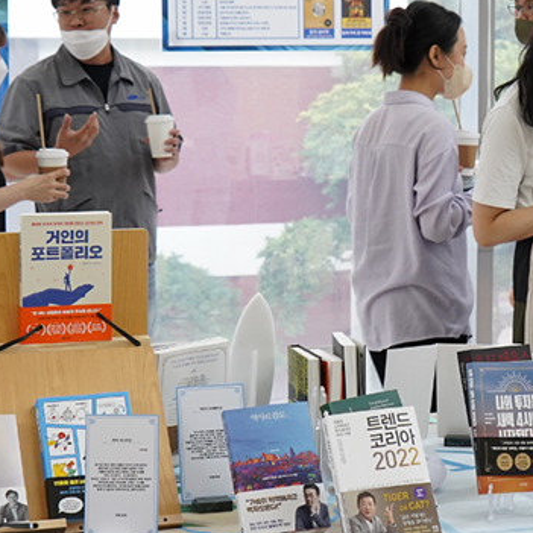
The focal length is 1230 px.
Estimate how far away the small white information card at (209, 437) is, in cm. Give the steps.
Edge pixels: (209, 384), (209, 503)
True size ≈ 18.8 cm
Size in pixels = 503 - 384 = 119 px
Distance from the camera = focal length · true size / size in pixels = 1230 · 18.8 / 119 = 194.3 cm
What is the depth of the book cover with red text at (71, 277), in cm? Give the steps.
Edge pixels: (65, 212), (65, 342)
True size ≈ 20.7 cm
Size in pixels = 342 - 212 = 130 px
Distance from the camera = focal length · true size / size in pixels = 1230 · 20.7 / 130 = 195.9 cm
